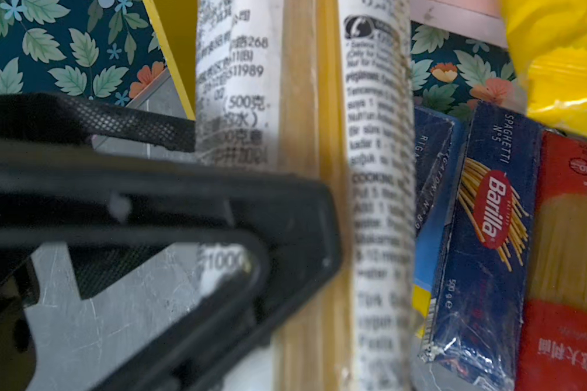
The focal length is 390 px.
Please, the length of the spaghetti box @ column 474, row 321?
Judging from the image, the spaghetti box @ column 474, row 321 is about 0.261 m long.
